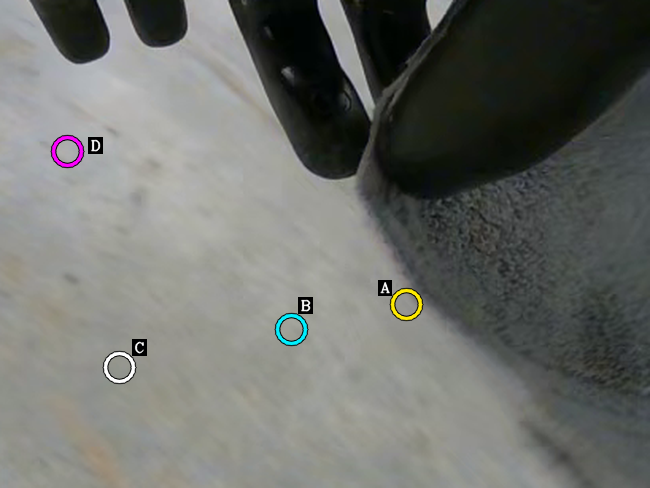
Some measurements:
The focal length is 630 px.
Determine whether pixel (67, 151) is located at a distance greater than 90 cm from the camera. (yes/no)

no

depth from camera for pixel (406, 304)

59.9 cm

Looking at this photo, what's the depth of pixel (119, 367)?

57.4 cm

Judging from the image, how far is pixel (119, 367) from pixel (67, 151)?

23.9 cm

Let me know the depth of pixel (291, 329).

58.9 cm

